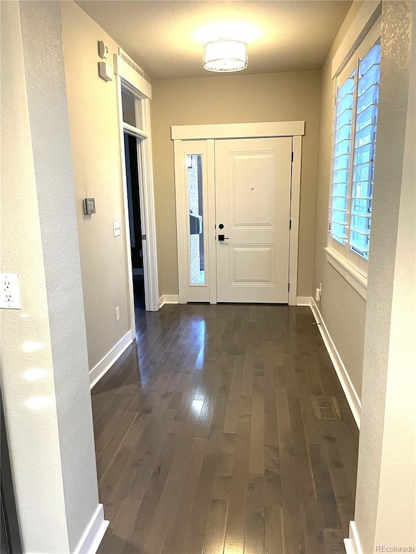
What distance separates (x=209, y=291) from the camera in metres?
5.11

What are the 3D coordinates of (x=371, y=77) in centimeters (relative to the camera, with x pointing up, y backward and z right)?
(118, -234, 97)

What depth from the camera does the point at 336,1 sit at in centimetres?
274

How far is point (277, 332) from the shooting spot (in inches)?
159

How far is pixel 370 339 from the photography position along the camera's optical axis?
1.42 m

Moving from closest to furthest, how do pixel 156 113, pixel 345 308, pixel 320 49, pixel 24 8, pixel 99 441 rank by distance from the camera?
pixel 24 8 < pixel 99 441 < pixel 345 308 < pixel 320 49 < pixel 156 113

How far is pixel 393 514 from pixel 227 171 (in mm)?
4055

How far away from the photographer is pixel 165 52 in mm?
3707

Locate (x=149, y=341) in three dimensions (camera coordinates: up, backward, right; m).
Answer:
(-0.64, -3.91, -0.57)

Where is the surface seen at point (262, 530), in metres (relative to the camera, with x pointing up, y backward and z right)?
(-1.09, -1.70, 0.24)

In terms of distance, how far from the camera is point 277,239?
4.86 metres

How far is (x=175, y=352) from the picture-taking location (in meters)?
3.62

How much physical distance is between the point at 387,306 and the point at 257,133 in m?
3.82

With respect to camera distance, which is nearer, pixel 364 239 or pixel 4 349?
pixel 4 349

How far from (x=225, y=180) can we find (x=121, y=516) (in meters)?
3.81

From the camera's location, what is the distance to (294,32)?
10.7 feet

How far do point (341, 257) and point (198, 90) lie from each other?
2.76 m

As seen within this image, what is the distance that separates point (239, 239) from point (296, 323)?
1291 mm

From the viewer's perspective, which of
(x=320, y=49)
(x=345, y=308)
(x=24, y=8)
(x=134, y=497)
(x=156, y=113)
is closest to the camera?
(x=24, y=8)

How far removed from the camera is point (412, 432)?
1232mm

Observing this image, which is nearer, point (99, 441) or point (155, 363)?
point (99, 441)

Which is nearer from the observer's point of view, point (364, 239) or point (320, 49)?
point (364, 239)

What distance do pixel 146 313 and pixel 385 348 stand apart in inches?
150
